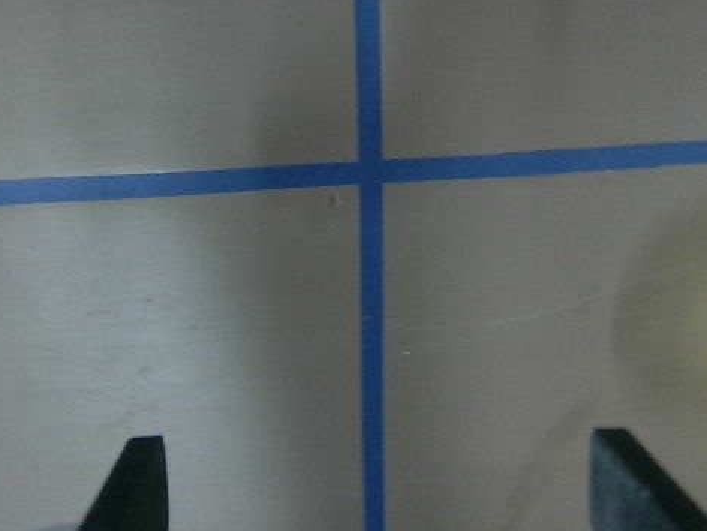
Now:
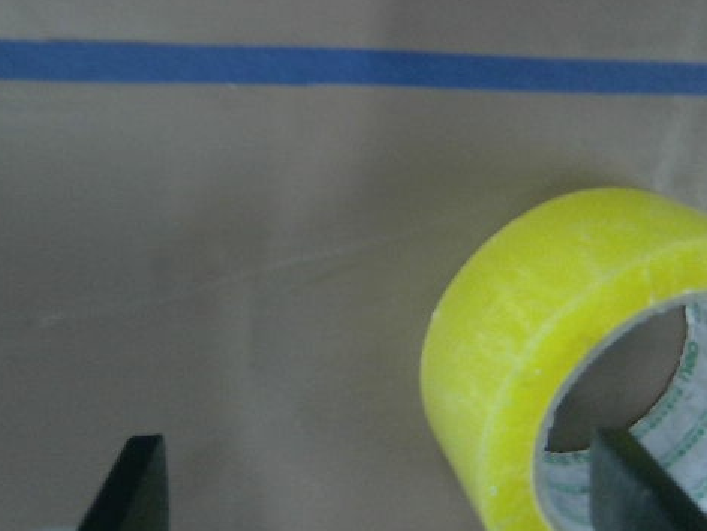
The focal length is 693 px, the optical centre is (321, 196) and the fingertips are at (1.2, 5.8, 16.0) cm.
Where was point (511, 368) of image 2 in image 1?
out of view
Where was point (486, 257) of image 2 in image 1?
out of view
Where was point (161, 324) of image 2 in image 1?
[557, 324]
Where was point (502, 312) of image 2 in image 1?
out of view
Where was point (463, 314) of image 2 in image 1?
out of view
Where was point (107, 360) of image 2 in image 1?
[524, 348]
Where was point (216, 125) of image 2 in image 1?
[596, 196]
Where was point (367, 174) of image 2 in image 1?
[691, 221]
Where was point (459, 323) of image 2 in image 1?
out of view
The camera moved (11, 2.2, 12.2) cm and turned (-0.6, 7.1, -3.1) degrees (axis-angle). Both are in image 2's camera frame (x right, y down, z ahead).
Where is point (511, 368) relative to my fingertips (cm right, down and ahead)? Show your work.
Match in image 1: out of view, so can't triangulate
Estimated depth ~ 17.4 cm
Right of the camera = (x - centre x) * depth / focal length = (511 - 321) * 17.4 / 693 = 4.8 cm
Down from the camera = (y - centre y) * depth / focal length = (368 - 196) * 17.4 / 693 = 4.3 cm
From the fingertips = (right, down, depth) - fingertips = (4.8, 4.3, 17.4) - (1.2, 5.8, 16.0) = (3.6, -1.5, 1.4) cm
Would the fingertips close on that exact spot? maybe
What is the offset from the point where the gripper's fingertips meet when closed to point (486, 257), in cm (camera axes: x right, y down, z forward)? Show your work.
Match in image 1: out of view, so can't triangulate
Estimated depth ~ 20.7 cm
Right of the camera = (x - centre x) * depth / focal length = (486 - 321) * 20.7 / 693 = 4.9 cm
Down from the camera = (y - centre y) * depth / focal length = (257 - 196) * 20.7 / 693 = 1.8 cm
From the fingertips = (right, down, depth) - fingertips = (4.9, 1.8, 20.7) - (1.2, 5.8, 16.0) = (3.7, -4.0, 4.7) cm
Would the fingertips close on that exact spot? no
